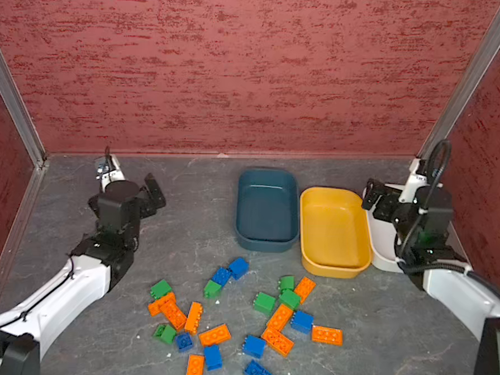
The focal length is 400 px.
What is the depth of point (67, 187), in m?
1.17
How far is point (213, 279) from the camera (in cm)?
95.8
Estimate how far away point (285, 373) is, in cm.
84.6
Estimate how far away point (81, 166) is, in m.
1.22
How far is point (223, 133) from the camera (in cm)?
119.7
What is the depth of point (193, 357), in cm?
85.7
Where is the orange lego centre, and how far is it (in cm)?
(209, 338), 88.3 cm
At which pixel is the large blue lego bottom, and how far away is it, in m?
(254, 370), 0.846 m
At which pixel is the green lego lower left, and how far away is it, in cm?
(166, 331), 87.0 cm
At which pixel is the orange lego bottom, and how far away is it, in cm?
(194, 368), 84.3 cm
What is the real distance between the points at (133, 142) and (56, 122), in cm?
22.6
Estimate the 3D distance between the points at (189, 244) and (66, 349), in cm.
37.0
